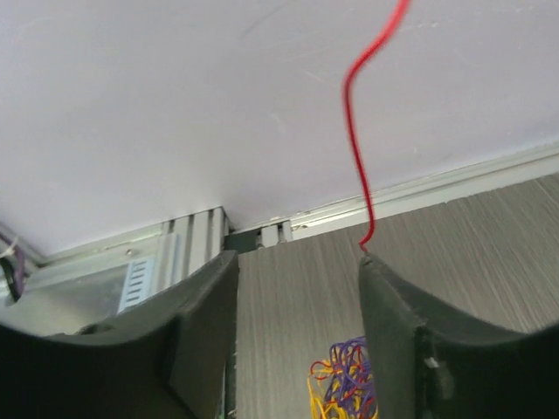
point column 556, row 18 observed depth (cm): 39
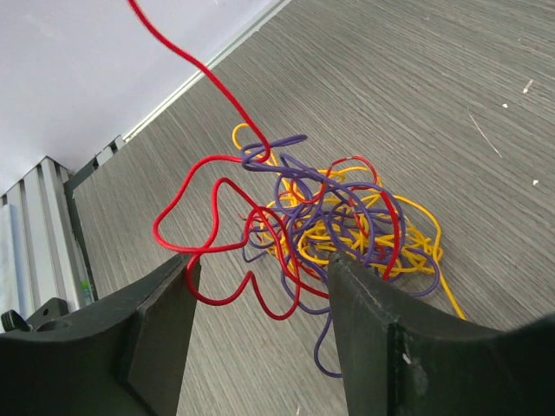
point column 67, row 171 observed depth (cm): 47
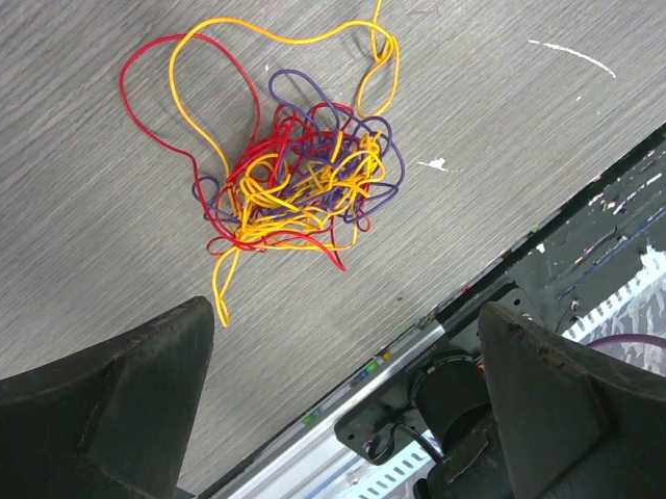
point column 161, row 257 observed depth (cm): 29
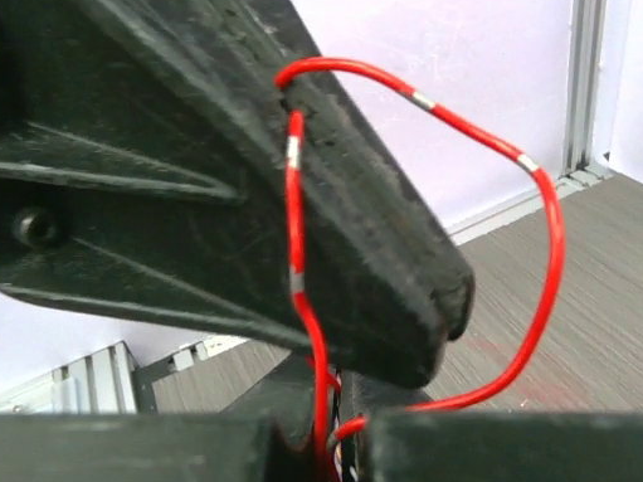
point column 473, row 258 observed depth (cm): 70
